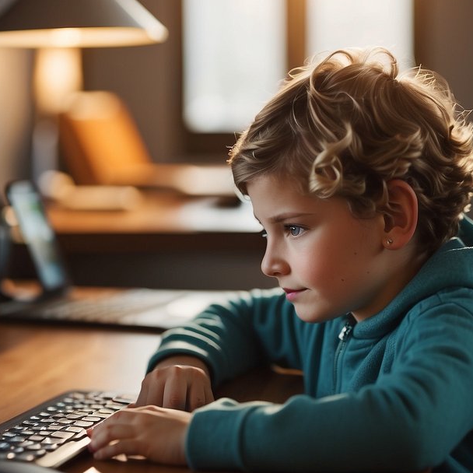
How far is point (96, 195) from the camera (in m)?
3.002
